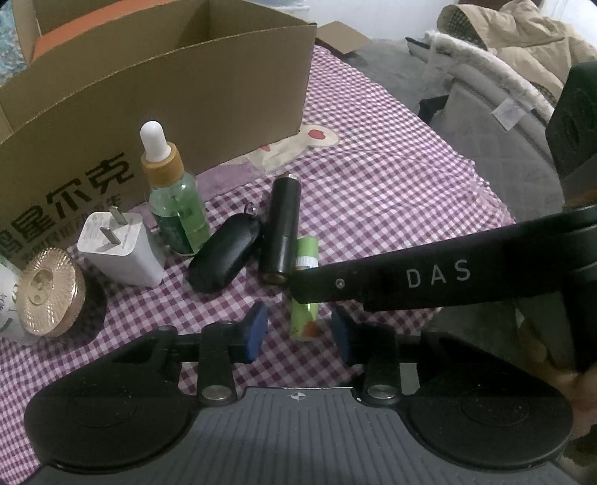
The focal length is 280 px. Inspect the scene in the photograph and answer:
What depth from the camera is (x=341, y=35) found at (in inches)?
52.87

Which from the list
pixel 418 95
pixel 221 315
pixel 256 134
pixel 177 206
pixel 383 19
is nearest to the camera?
pixel 177 206

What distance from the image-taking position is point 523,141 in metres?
0.396

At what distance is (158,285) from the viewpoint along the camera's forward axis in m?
0.163

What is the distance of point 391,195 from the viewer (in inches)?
8.80

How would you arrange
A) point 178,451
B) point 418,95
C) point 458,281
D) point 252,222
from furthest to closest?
point 418,95, point 252,222, point 458,281, point 178,451

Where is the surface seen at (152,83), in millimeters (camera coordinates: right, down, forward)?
(-84, -92, 123)

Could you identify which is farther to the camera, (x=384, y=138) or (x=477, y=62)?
(x=477, y=62)

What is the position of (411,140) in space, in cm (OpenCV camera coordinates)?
(11.6, -11.2, 26.5)

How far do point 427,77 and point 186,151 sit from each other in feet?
1.907

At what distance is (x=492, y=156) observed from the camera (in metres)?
0.476

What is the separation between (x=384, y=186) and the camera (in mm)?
227

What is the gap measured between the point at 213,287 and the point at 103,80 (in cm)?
13.6

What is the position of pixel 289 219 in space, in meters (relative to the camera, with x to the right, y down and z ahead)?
(-0.007, -0.017, 0.178)

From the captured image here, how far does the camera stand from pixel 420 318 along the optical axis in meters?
0.171

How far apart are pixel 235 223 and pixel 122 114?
10.1cm

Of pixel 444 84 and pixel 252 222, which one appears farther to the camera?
pixel 444 84

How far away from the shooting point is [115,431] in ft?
0.124

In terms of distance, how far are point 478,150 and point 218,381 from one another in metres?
0.647

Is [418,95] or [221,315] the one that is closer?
[221,315]

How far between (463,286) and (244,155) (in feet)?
0.664

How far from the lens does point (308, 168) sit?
0.223 meters
